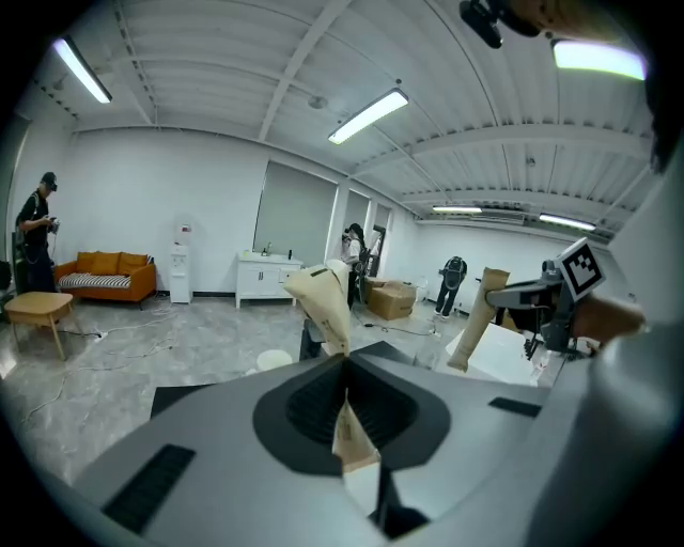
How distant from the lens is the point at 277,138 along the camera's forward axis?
217.4 cm

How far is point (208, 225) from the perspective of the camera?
211.9cm

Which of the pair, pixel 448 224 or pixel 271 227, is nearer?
pixel 271 227

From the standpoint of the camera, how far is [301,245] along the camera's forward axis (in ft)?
10.66

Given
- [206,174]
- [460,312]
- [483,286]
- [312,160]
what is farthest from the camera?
[460,312]

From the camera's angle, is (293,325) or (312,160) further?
(312,160)

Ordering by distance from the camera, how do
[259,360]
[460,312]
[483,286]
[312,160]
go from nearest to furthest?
[483,286] < [259,360] < [312,160] < [460,312]

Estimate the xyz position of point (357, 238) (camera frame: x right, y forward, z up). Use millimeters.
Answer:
(240, 2409, 548)

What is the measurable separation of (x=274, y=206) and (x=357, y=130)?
194.2 cm

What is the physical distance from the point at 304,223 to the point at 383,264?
2649 millimetres

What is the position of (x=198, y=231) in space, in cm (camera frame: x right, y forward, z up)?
(-229.7, 202.7, 69.6)

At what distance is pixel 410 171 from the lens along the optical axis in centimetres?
275.4

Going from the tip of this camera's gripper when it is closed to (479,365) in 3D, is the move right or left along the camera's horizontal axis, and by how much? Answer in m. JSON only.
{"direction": "right", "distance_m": 0.913}

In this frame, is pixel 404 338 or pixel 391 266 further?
pixel 391 266

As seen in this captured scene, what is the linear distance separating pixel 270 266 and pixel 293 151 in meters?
2.09

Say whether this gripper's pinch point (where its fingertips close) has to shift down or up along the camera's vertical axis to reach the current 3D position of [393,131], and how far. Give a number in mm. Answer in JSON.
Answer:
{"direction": "up", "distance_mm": 2098}

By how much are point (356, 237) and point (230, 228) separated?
2.11 meters

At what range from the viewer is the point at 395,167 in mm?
2732

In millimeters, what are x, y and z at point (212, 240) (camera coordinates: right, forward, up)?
(-2127, 2198, 555)

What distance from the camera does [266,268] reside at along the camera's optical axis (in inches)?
92.61

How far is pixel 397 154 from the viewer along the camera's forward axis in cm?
220.3

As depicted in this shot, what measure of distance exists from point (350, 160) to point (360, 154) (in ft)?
1.21

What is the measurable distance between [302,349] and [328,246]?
3.31 m

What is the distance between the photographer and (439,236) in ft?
14.69

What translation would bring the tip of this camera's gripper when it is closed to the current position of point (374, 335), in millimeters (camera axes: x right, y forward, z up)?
(470, 2124, -843)

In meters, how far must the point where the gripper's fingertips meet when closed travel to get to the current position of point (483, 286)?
0.27

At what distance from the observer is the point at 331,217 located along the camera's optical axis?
11.459 feet
